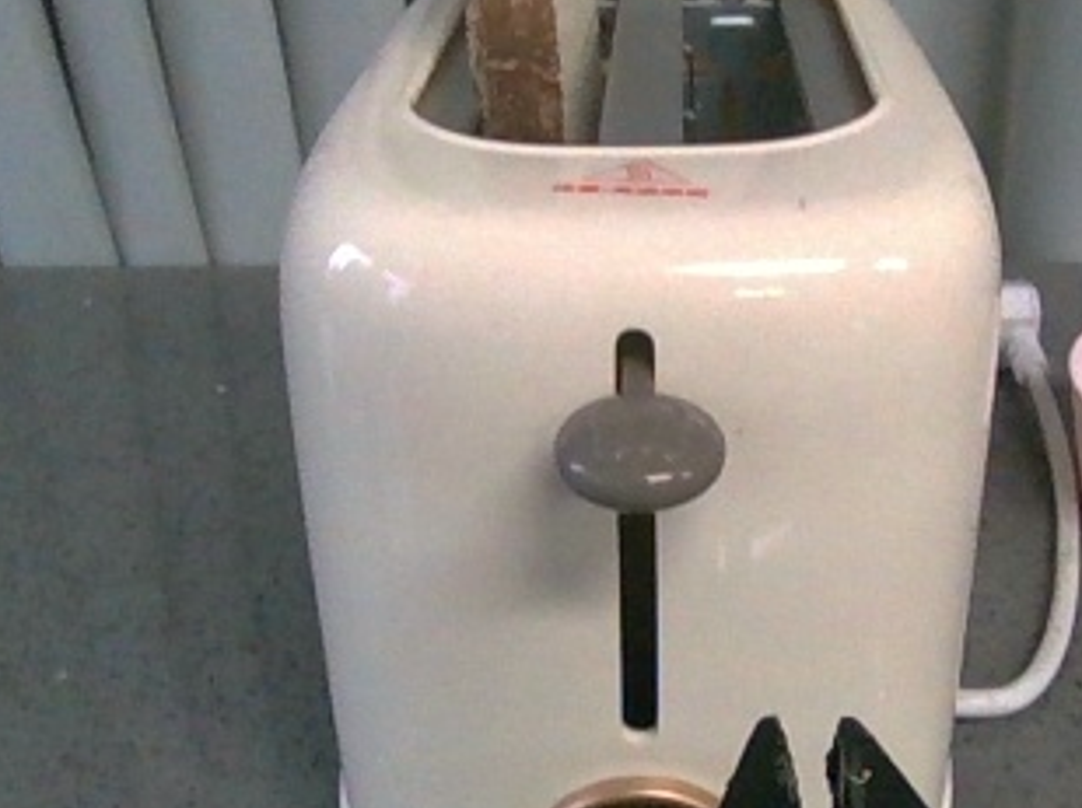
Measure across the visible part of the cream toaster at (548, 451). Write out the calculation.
Physical size ≈ 11.6 cm
Endpoints: (295, 451), (985, 451)
Apparent size = 985 − 295 = 690 px
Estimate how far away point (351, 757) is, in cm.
26.8
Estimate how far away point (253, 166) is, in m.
0.571
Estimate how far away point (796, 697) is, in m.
0.243
